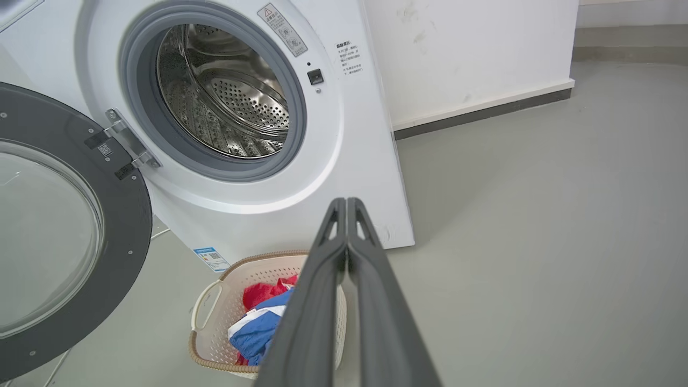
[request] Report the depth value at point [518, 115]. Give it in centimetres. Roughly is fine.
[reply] ~100 cm
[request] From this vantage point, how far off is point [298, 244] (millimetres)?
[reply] ~694 mm
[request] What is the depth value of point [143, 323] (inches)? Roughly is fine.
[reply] ~32 in
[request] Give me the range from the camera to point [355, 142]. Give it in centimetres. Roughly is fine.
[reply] ~49 cm
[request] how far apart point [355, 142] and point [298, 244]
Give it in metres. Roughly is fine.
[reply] ~0.33 m
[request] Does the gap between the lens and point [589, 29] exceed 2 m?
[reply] no
